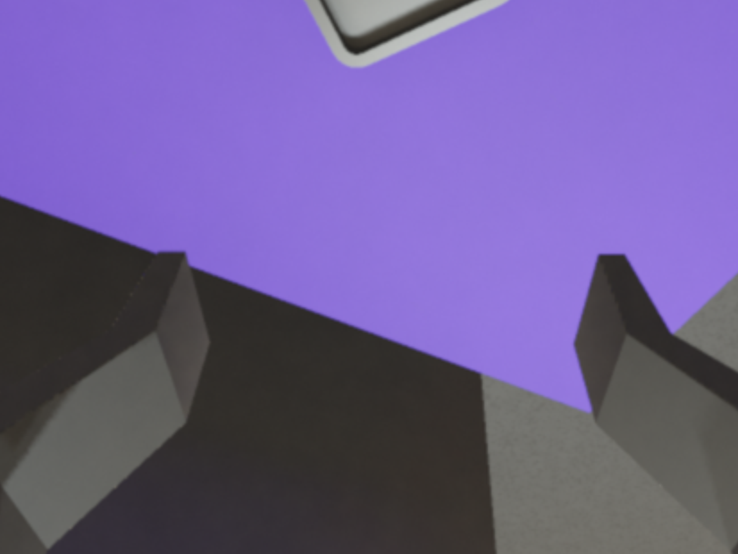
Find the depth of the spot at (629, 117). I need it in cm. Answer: 41.6 centimetres
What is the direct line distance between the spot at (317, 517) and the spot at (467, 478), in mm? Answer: 198 millimetres
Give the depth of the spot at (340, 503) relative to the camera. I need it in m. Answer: 0.661 metres
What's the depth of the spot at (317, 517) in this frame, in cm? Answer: 63.9 centimetres
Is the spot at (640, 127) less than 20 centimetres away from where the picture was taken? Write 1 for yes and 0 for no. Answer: 0
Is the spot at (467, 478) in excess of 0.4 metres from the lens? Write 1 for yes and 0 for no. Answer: 1
